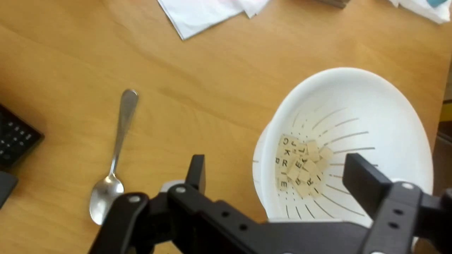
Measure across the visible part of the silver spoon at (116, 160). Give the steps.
Physical size ≈ 18.7 cm
Edges: (97, 224), (137, 95)
Size in pixels = √((137 − 97)² + (224 − 95)²) = 135 px
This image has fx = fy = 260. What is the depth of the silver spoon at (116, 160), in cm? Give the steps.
Depth = focal length × physical size / size in pixels = 260 × 18.7 / 135 = 36.0 cm
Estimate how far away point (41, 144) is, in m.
0.341
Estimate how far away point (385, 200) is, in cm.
9.8
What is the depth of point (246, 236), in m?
0.080
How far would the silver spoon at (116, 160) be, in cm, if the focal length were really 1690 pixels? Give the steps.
Depth = focal length × physical size / size in pixels = 1690 × 18.7 / 135 = 234.1 cm
